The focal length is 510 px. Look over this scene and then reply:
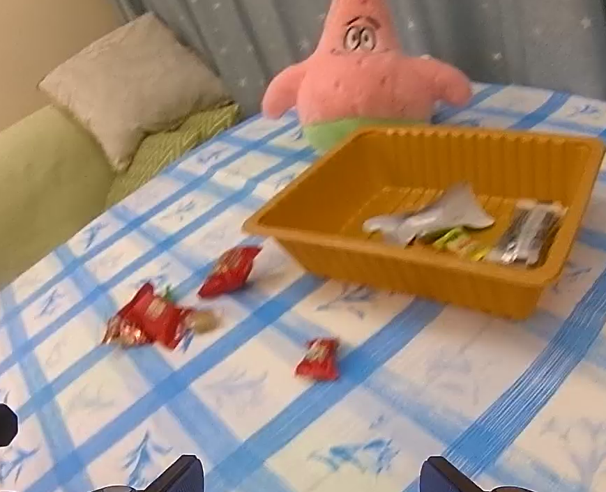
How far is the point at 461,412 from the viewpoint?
12.36 inches

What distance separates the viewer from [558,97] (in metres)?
0.676

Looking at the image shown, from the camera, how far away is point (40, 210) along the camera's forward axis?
1431 mm

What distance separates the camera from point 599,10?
1.909ft

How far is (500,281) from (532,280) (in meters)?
0.022

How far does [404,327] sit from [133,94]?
1.269m

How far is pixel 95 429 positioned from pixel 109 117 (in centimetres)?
117.1

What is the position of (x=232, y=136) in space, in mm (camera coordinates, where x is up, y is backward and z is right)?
(194, -897, -122)

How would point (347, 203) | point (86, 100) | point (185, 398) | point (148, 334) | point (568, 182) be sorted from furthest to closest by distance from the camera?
point (86, 100) → point (347, 203) → point (148, 334) → point (568, 182) → point (185, 398)

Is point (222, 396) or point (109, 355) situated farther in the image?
point (109, 355)

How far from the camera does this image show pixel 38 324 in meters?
0.599

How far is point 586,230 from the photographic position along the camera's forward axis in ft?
1.373

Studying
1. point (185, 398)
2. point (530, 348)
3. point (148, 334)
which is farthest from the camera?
point (148, 334)

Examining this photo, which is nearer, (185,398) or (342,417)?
(342,417)

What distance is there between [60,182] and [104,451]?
1.266 metres

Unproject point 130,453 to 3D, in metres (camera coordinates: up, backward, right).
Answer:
(-0.160, -0.374, -0.138)

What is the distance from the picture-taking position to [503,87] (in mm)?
756

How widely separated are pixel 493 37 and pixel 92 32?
4.583ft

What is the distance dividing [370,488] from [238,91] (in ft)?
4.539

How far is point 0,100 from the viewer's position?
1.504 metres

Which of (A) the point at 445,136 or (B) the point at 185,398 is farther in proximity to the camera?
(A) the point at 445,136

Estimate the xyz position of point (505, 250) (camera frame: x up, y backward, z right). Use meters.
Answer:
(0.000, -0.399, 0.162)

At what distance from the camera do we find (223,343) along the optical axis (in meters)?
0.449
